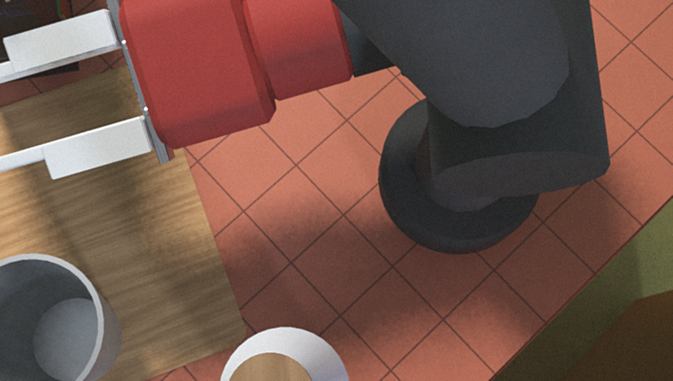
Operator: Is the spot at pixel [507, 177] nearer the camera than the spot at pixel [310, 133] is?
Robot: Yes.
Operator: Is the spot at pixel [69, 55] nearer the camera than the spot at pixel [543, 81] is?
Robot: No.
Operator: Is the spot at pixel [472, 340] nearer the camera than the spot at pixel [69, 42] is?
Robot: No.
